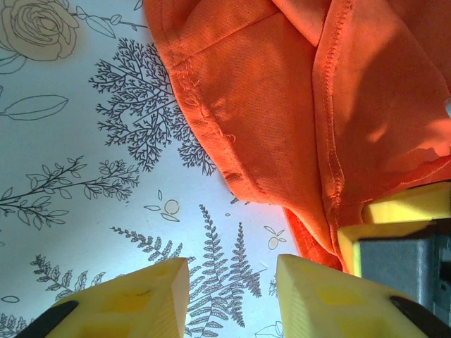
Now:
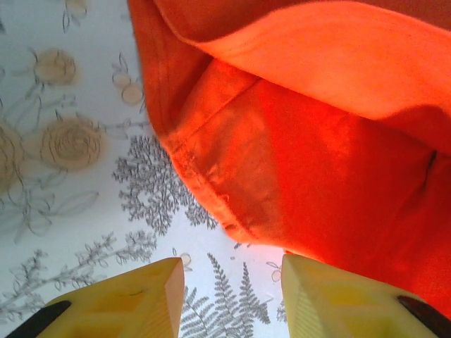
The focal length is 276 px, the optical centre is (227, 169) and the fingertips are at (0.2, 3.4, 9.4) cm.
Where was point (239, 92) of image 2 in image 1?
[256, 18]
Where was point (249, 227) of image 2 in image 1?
[255, 178]
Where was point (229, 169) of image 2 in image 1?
[238, 105]
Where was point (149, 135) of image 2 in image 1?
[142, 43]
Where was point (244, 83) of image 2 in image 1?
[263, 9]
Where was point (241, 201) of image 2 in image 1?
[249, 146]
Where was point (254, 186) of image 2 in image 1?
[264, 130]
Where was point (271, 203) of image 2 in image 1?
[282, 154]
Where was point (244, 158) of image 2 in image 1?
[256, 95]
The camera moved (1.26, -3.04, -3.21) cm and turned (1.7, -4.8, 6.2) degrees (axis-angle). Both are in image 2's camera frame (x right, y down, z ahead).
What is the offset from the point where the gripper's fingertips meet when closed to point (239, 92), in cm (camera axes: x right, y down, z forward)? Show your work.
Match in image 1: (256, 18)
Lens distortion: small
Without the rotation = (256, 18) rotated by (-1.7, 4.8, -6.2) degrees = (263, 24)
Parallax in y = 24 - 92 = -68 px
Pixels from centre = 24 - 169 = -145 px
Depth = (focal length * move down - pixels from centre * move ahead) / parallax = (276 * (-3.04) - (-145) * (-3.21)) / (-68) = (-839.04 - 465.45) / (-68) = -1304.49 / (-68) = 19.2 cm
Right of the camera = (x - centre x) * depth / focal length = (239 - 227) * 19.2 / 276 = 0.8 cm
Down from the camera = (y - centre y) * depth / focal length = (92 - 169) * 19.2 / 276 = -5.4 cm
Offset = (right, down, depth) - fingertips = (0.8, -5.4, 19.2) - (0.2, 3.4, 9.4) = (0.6, -8.8, 9.8) cm
Between the fingers? no
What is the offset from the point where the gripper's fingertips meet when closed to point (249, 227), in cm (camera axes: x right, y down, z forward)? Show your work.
Match in image 1: (255, 178)
Lens distortion: small
Without the rotation = (255, 178) rotated by (-1.7, 4.8, -6.2) degrees = (280, 182)
Parallax in y = 182 - 227 = -45 px
Pixels from centre = 182 - 169 = 13 px
Depth = (focal length * move down - pixels from centre * move ahead) / parallax = (276 * (-3.04) - 13 * (-3.21)) / (-45) = (-839.04 - (-41.73)) / (-45) = -797.31 / (-45) = 17.7 cm
Right of the camera = (x - centre x) * depth / focal length = (249 - 227) * 17.7 / 276 = 1.4 cm
Down from the camera = (y - centre y) * depth / focal length = (227 - 169) * 17.7 / 276 = 3.7 cm
Offset = (right, down, depth) - fingertips = (1.4, 3.7, 17.7) - (0.2, 3.4, 9.4) = (1.2, 0.3, 8.3) cm
Between the fingers? no
